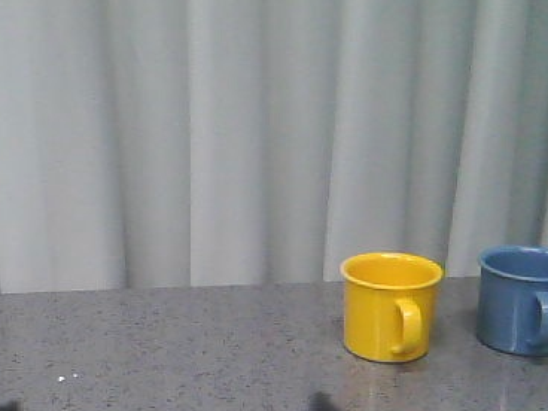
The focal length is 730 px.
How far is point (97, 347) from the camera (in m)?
0.628
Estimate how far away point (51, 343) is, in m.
0.641
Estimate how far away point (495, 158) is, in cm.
69.2
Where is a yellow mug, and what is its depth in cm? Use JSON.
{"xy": [380, 291], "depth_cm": 55.4}
